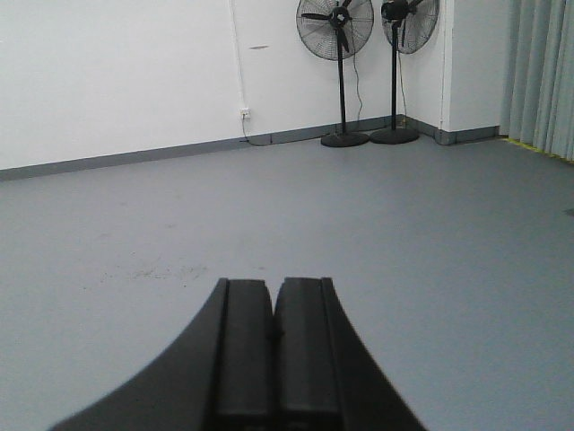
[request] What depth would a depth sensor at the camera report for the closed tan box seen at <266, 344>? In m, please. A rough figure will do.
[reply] No closed tan box visible
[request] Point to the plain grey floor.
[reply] <430, 233>
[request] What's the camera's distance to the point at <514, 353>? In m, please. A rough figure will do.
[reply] 1.3 m
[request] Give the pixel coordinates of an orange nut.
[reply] No orange nut in this image
